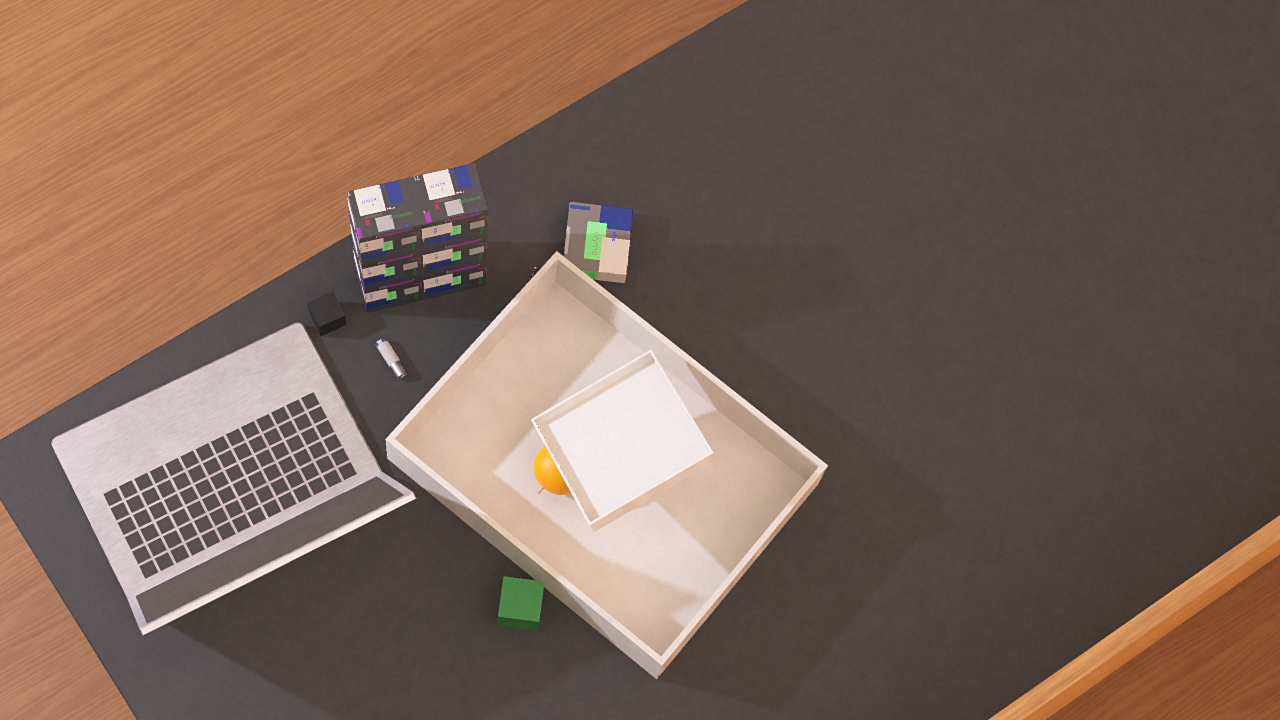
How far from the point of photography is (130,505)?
2660 millimetres

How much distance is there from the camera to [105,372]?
3429mm

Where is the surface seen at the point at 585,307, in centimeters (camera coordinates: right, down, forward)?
(-6.5, -6.2, 278.9)

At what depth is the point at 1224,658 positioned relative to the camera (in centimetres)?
340.9

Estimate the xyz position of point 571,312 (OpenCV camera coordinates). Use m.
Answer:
(-0.081, -0.056, 2.786)

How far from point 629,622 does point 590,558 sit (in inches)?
3.40

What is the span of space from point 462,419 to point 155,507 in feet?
1.19

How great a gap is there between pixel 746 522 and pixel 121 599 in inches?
28.04

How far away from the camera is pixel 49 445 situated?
8.824 ft

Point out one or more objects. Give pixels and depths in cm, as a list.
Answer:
- box [599,240]: 279.2 cm
- block [326,313]: 273.1 cm

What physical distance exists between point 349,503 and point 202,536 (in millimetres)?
186

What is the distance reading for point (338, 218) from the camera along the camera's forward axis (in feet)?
11.60

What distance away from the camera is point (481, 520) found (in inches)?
103.60

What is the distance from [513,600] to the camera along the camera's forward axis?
103.23 inches

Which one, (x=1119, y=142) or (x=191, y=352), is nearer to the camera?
(x=191, y=352)

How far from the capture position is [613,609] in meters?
2.67

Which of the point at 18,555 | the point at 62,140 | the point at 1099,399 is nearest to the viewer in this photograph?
the point at 1099,399

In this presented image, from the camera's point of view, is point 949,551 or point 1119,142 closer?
point 949,551
